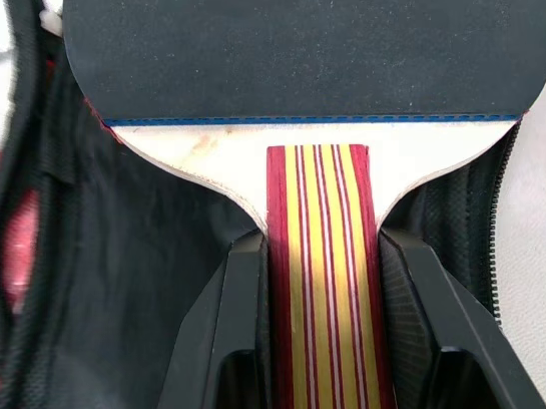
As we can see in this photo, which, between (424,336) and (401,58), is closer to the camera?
(424,336)

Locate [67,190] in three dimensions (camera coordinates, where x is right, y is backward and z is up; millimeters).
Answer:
(-67, -129, 4)

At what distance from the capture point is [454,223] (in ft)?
0.373

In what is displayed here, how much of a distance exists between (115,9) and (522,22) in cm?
11.7

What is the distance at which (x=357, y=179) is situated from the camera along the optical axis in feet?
0.310

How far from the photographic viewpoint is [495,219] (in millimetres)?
122

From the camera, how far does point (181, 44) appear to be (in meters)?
0.109

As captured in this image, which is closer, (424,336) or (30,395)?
(424,336)

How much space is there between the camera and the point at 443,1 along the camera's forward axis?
112 mm

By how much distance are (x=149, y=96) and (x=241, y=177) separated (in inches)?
1.36

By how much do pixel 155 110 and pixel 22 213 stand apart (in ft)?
0.196

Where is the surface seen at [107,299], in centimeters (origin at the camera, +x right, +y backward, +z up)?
(-4.7, -11.1, -2.7)

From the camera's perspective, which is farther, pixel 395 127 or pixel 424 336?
pixel 395 127

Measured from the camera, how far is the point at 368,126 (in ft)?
0.341

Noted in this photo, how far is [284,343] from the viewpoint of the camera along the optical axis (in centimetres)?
7.8

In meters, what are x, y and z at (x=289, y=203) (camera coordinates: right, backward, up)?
(0.004, -0.091, 0.000)

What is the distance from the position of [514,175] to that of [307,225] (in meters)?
0.084

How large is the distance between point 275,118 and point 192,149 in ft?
0.076

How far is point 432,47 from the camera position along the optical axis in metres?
0.109

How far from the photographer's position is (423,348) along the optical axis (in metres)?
0.062
